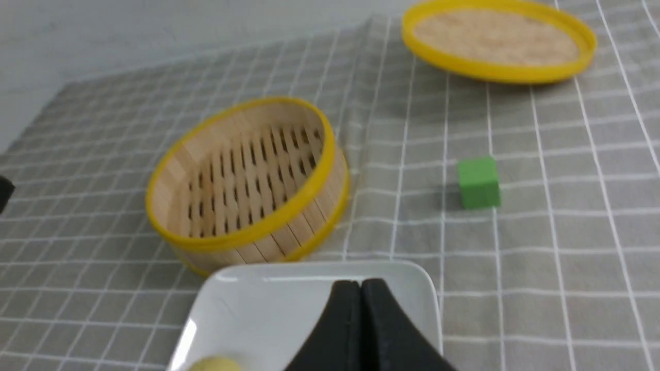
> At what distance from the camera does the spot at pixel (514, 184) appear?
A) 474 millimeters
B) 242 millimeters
A)
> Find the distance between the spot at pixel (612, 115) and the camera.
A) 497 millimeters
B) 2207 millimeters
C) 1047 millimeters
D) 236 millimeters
A)
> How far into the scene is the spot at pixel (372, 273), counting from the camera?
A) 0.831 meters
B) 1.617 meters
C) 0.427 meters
C)
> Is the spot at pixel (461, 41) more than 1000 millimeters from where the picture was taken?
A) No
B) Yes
A)
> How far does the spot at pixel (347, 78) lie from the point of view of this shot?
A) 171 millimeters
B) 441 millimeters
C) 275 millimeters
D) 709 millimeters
D)
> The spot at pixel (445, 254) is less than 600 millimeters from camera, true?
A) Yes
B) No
A)
